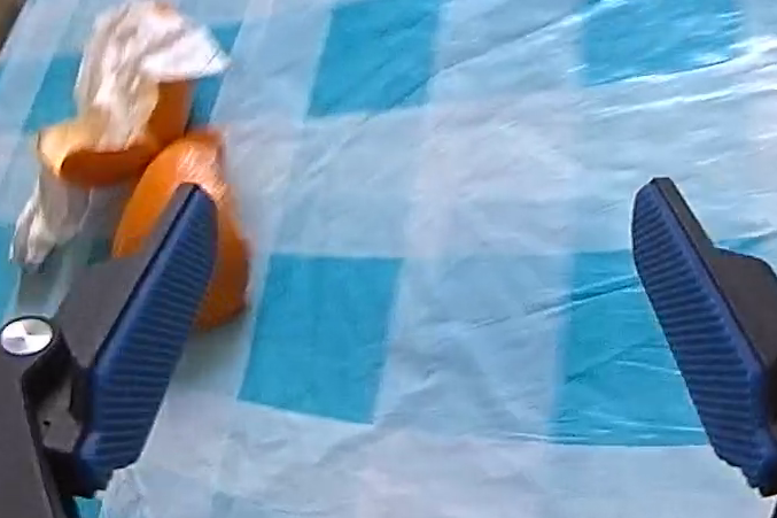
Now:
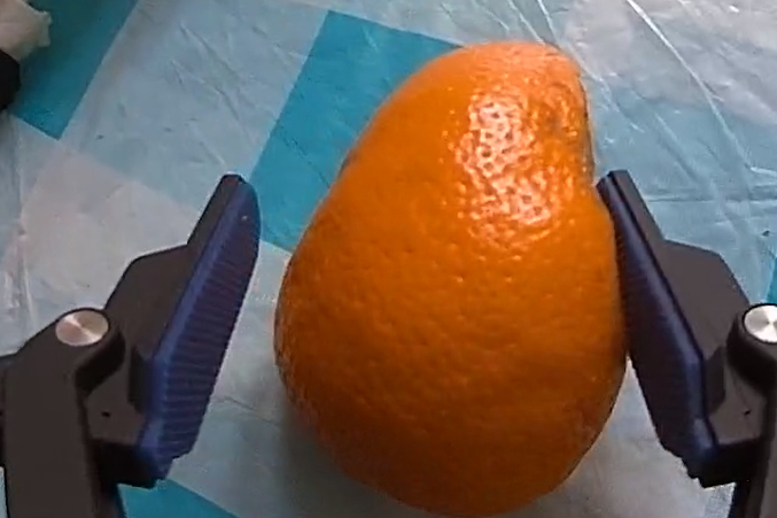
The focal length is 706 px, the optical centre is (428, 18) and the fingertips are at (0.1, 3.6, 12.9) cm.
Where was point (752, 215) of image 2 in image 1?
[541, 321]
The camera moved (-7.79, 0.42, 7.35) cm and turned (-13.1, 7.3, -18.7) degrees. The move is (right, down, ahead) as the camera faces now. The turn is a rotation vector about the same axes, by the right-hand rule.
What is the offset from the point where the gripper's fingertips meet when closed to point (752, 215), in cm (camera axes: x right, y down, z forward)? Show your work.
In image 1: (541, 321)
Lens distortion: too large to triangulate
Depth by eye ≈ 12.4 cm
Right of the camera ≈ 6.3 cm
Down from the camera ≈ 3.8 cm
From the fingertips = (right, down, depth) − fingertips = (6.3, 3.8, 12.4) − (0.1, 3.6, 12.9) = (6.2, 0.2, -0.5) cm
Between the fingers? no
